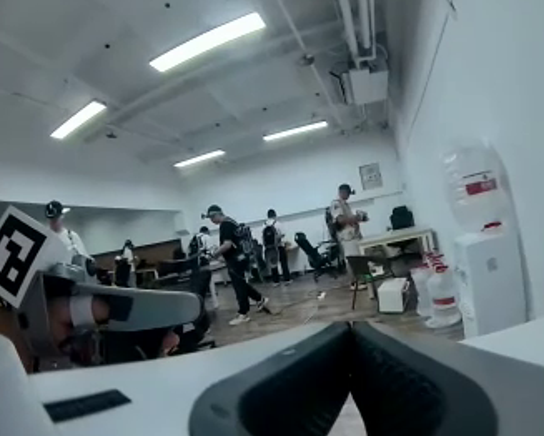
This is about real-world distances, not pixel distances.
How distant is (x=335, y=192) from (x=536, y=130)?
4.18 metres

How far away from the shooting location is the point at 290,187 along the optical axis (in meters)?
5.02

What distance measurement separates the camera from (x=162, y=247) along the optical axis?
5.99 m

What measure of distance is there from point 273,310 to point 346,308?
1.18 m

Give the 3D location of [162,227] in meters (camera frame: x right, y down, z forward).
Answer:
(-2.593, 0.230, 6.091)

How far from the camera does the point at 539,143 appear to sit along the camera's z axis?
55.3 centimetres

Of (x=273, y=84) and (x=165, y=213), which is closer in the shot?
(x=273, y=84)

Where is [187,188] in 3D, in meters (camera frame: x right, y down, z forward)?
(-1.941, -0.637, 5.889)

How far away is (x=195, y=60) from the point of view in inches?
126.20

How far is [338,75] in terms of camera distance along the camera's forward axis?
9.507 ft

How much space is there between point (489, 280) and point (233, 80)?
4.04m

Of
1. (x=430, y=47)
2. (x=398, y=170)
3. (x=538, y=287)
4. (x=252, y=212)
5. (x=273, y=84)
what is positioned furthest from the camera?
(x=252, y=212)

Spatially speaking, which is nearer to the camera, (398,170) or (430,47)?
(430,47)

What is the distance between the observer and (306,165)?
4.88 meters

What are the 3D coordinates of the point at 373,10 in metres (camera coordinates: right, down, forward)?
(0.750, -1.789, 1.626)

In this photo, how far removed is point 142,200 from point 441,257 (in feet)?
19.33

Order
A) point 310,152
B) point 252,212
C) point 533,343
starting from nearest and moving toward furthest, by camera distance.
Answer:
1. point 533,343
2. point 310,152
3. point 252,212

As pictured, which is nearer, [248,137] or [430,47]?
[430,47]

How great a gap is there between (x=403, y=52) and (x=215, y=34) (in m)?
2.04

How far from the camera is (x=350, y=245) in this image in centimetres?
355.6

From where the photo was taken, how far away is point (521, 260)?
0.81 meters

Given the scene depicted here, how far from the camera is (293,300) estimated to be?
394.7 cm

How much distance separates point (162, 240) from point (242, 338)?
13.258ft
